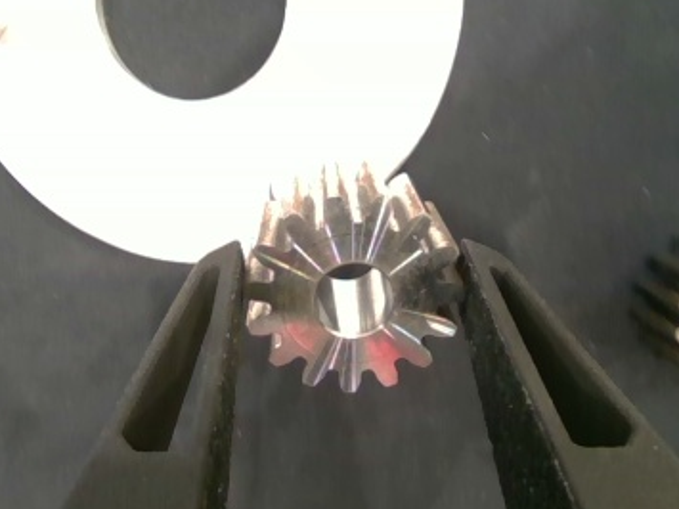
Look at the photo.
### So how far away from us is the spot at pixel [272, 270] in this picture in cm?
11.5 cm

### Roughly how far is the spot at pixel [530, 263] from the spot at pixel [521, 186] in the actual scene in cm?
2.3 cm

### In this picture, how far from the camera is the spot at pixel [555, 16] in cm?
17.0 cm

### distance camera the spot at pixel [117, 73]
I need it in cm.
16.7 cm

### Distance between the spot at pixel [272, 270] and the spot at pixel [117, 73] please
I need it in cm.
8.7 cm

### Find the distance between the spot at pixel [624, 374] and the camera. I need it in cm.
19.3 cm

